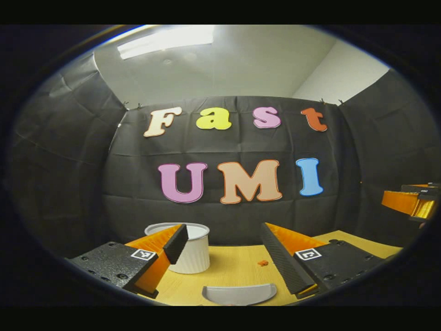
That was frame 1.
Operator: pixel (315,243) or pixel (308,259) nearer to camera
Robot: pixel (308,259)
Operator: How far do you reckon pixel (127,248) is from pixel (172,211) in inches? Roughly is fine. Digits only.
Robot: 23
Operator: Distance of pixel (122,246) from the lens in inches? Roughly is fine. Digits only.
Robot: 3
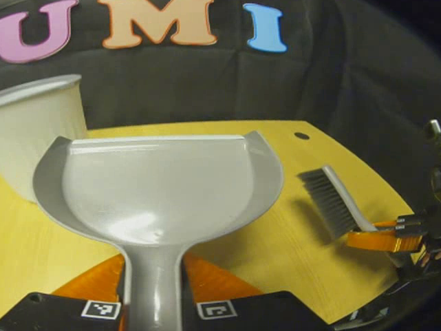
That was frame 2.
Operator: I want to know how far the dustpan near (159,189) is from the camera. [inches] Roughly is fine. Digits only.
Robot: 7
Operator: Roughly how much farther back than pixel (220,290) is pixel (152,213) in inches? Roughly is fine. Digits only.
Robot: 3
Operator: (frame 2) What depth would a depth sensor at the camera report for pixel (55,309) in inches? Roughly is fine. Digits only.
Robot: 2
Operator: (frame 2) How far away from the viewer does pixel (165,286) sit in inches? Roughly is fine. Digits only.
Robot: 4
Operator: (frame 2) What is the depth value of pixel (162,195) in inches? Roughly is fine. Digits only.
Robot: 7
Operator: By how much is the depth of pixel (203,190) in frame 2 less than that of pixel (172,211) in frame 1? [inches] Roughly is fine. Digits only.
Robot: 17
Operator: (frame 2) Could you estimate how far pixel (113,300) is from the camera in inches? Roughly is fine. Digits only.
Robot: 3
